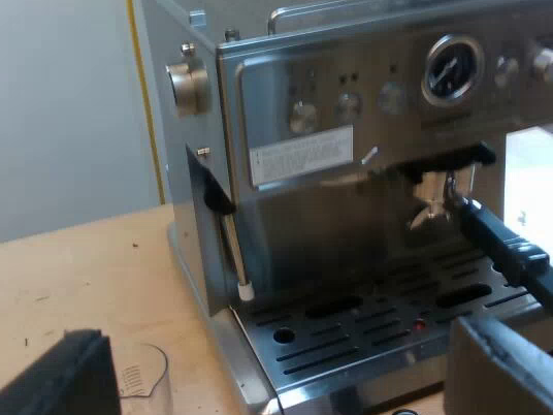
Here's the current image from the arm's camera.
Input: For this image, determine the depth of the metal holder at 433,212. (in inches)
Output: 20.9 in
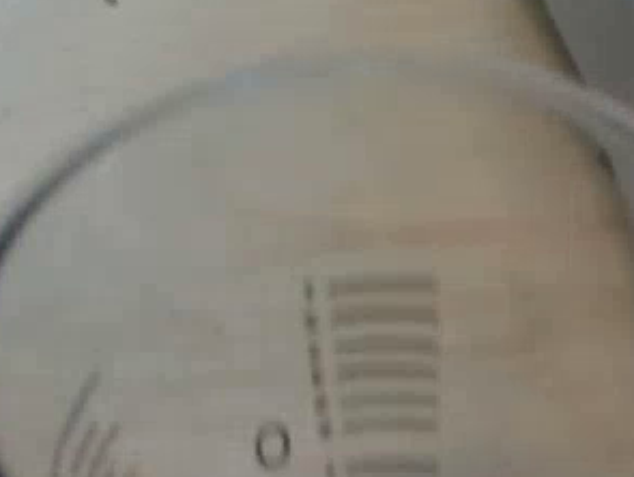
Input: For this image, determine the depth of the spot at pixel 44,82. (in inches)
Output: 12.0 in
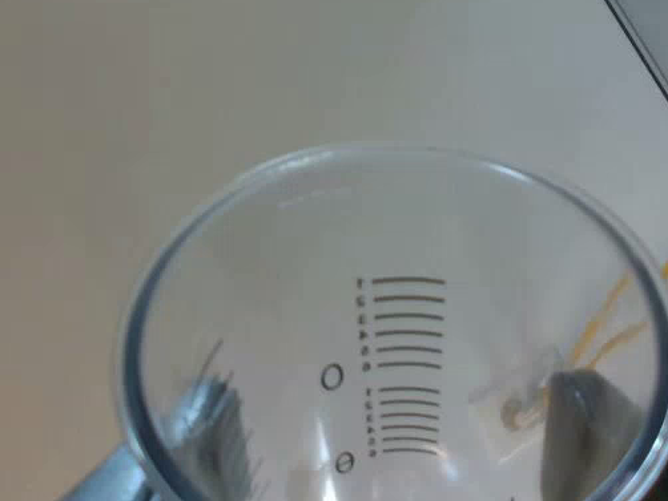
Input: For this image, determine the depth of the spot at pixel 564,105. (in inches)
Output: 33.2 in
